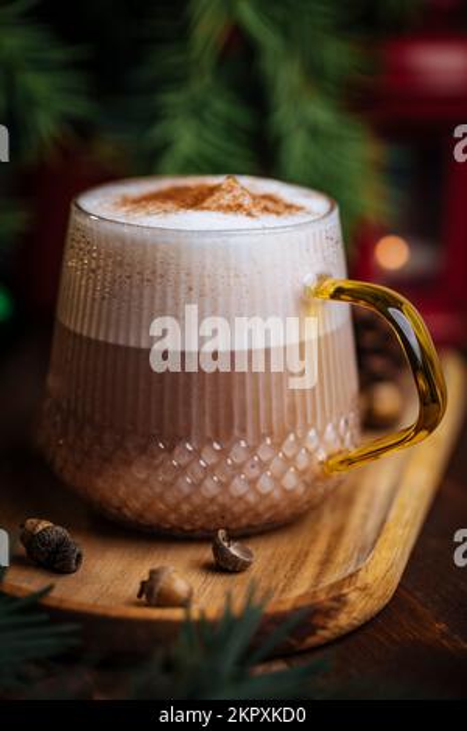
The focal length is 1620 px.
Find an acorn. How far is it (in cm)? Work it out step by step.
Location: (50, 546)
Edge pixels: (22, 524), (78, 568)
Size in the image = sqrt((78 - 22)^2 + (568 - 524)^2) = 71 px
Real size: about 2.0 cm
Depth = focal length * real size / size in the image = 1620 * 2.0 / 71 = 45.6 cm
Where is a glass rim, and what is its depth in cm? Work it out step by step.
Location: (209, 232)
Edge pixels: (72, 207), (330, 216)
Size in the image = sqrt((330 - 72)^2 + (216 - 207)^2) = 258 px
Real size: about 7.6 cm
Depth = focal length * real size / size in the image = 1620 * 7.6 / 258 = 47.7 cm
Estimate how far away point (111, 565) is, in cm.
46.7
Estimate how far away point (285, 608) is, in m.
0.44
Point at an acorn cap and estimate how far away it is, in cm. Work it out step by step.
Location: (231, 552)
Edge pixels: (214, 540), (248, 566)
Size in the image = sqrt((248 - 214)^2 + (566 - 540)^2) = 43 px
Real size: about 1.2 cm
Depth = focal length * real size / size in the image = 1620 * 1.2 / 43 = 45.2 cm
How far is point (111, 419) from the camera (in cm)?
47.3
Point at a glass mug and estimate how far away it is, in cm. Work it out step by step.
Location: (215, 411)
Edge pixels: (47, 380), (439, 367)
Size in the image = sqrt((439 - 47)^2 + (380 - 367)^2) = 392 px
Real size: about 11.4 cm
Depth = focal length * real size / size in the image = 1620 * 11.4 / 392 = 47.1 cm
